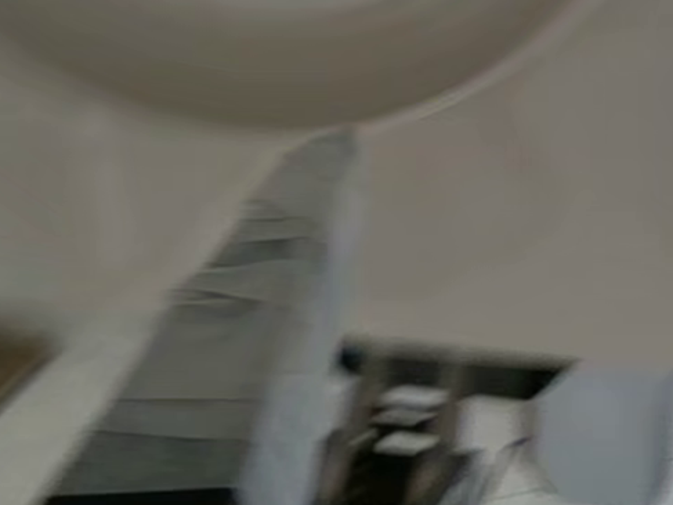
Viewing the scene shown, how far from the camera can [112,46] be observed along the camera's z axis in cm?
22.0

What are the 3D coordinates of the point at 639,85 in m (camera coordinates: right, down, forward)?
(0.066, -0.036, 0.183)

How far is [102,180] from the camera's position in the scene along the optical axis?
240 millimetres

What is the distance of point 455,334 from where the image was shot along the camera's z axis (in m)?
0.229

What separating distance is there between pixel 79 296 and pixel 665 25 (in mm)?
174

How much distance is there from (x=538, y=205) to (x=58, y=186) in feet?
0.409

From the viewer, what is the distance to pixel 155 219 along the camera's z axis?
0.241 meters

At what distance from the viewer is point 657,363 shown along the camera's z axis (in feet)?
0.703

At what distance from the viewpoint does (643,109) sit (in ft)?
0.608

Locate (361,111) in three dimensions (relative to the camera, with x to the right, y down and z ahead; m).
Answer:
(0.007, -0.033, 0.205)

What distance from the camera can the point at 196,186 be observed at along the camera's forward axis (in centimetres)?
23.2

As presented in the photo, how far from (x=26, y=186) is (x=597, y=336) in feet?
0.502

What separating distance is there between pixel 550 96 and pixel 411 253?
0.179 ft

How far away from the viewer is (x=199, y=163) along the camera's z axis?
0.750 feet

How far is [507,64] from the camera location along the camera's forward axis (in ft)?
0.607

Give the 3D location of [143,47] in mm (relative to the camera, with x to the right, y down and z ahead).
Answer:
(-44, -48, 217)

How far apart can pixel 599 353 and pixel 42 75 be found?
154 mm
